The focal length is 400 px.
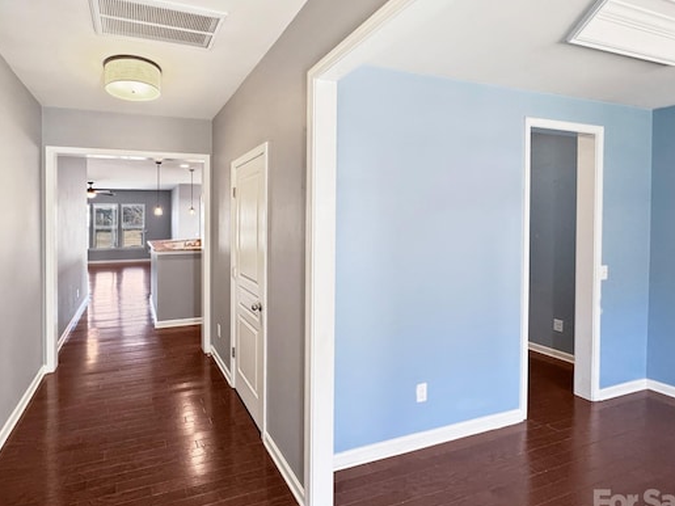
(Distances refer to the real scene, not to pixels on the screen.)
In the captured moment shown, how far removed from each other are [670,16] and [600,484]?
8.65 ft

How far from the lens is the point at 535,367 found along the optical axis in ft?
13.7

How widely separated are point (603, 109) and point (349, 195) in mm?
2441

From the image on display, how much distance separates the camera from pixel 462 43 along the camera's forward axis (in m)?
2.20

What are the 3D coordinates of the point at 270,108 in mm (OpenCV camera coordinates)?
(-438, -932, 2518)

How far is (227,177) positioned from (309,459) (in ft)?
8.44

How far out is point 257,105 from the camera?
2.79 m

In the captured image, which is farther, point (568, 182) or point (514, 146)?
point (568, 182)

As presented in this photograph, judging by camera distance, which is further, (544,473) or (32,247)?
(32,247)

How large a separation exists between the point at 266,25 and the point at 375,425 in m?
2.49

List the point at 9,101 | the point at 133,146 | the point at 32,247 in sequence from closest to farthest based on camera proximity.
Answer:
the point at 9,101, the point at 32,247, the point at 133,146

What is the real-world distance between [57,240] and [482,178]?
430 centimetres

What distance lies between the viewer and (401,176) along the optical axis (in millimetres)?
2505

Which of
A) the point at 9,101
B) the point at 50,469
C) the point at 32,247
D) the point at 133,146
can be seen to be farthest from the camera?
the point at 133,146

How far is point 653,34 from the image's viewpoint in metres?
2.41

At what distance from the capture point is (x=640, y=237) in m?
3.65

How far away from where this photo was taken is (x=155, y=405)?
10.3 feet

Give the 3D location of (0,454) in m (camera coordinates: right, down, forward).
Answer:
(-2.15, 1.28, 2.38)

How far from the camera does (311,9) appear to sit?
1.99 meters

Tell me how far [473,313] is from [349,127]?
59.9 inches

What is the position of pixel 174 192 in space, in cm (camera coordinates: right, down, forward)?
(-557, -208, 1311)

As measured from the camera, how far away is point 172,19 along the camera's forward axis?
215 centimetres

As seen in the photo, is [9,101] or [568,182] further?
[568,182]
